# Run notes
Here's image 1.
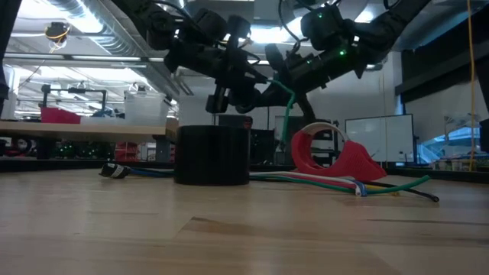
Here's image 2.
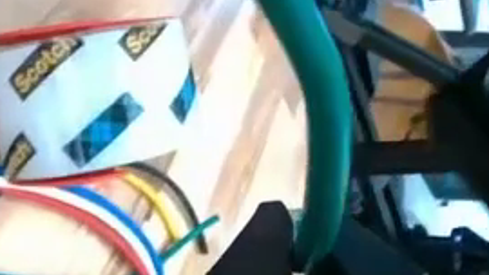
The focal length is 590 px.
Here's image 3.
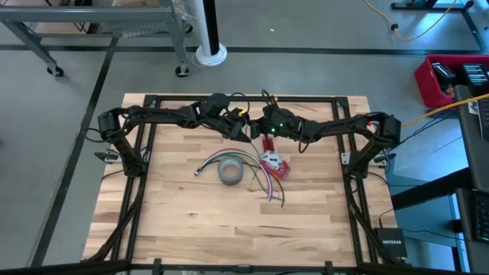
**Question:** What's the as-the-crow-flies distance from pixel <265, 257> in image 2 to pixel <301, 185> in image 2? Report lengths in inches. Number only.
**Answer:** 19.5

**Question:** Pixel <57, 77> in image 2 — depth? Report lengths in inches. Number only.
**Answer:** 7.7

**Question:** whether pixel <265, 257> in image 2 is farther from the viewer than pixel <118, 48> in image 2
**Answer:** no

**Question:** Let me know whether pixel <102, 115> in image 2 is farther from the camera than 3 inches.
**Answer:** yes

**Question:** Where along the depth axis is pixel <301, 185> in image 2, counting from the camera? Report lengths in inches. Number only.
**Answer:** 22.5

